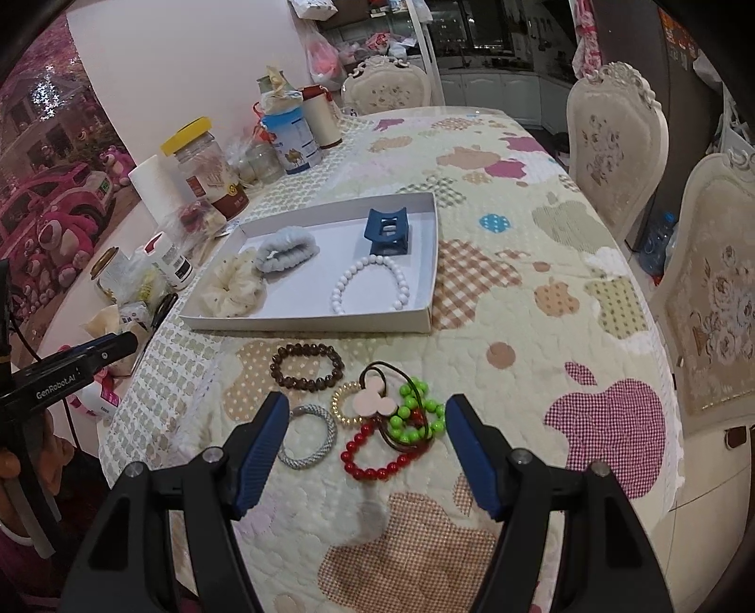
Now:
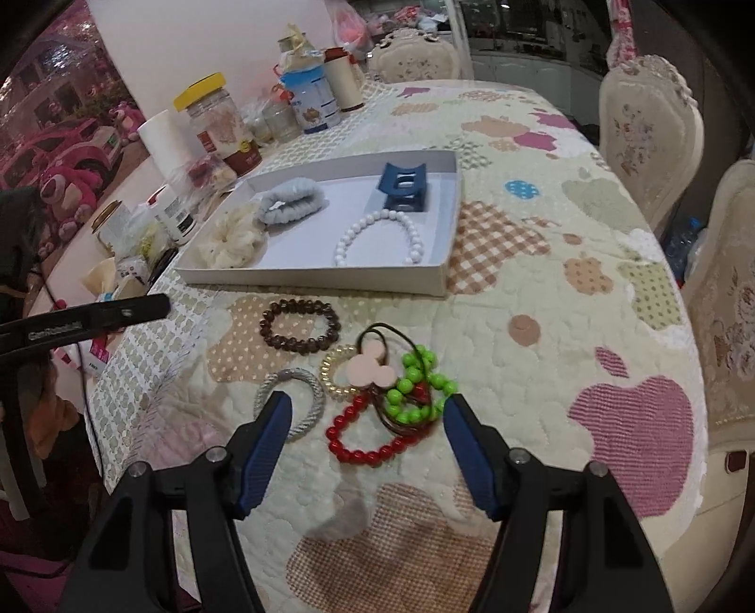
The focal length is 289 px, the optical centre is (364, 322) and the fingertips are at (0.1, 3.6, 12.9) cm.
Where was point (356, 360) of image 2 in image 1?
[360, 394]
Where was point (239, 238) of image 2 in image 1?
[241, 288]
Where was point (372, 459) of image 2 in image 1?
[382, 474]
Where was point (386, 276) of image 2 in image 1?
[379, 320]
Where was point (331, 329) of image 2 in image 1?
[336, 369]
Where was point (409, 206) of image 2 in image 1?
[394, 250]
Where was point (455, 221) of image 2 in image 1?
[435, 263]
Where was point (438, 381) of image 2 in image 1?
[431, 406]
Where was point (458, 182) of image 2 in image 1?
[436, 223]
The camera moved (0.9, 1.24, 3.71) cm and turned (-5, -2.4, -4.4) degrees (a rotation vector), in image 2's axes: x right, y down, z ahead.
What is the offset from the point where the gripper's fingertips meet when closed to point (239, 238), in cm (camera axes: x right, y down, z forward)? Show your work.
In image 1: (241, 288)
Lens distortion: too large to triangulate
Depth ≈ 30.1 cm
Right of the camera ≈ -14.4 cm
Down from the camera ≈ -9.7 cm
From the fingertips = (right, down, depth) - fingertips = (-14.4, -9.7, 30.1) - (0.1, 3.6, 12.9) = (-14.5, -13.3, 17.2) cm
Between the fingers? no
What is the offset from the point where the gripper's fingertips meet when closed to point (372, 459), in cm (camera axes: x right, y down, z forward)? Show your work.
In image 1: (382, 474)
Lens distortion: too large to triangulate
Depth ≈ 16.1 cm
Right of the camera ≈ 0.5 cm
Down from the camera ≈ 8.2 cm
From the fingertips = (right, down, depth) - fingertips = (0.5, 8.2, 16.1) - (0.1, 3.6, 12.9) = (0.4, 4.6, 3.2) cm
Between the fingers? no
